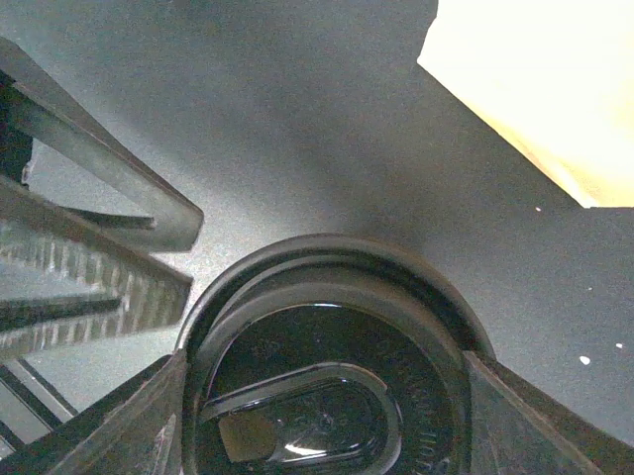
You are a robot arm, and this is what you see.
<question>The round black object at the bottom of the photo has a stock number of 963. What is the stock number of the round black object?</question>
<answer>The round black object's stock number is 963.</answer>
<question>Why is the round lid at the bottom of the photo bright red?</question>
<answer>The round lid isn't red; it's black.</answer>
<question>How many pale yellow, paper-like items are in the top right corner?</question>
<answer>There is one pale yellow item in the top right corner.</answer>
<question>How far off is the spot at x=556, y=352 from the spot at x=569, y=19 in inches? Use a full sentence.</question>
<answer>The vector from the spot at x=569, y=19 to the spot at x=556, y=352 has a length of 6.3 inches.</answer>
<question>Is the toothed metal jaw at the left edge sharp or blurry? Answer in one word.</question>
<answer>Blurry</answer>
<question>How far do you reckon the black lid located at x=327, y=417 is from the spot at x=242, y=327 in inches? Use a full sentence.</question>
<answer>In the real scene, the black lid located at x=327, y=417 and the spot at x=242, y=327 are separated by 1.2 inches, point to point.</answer>
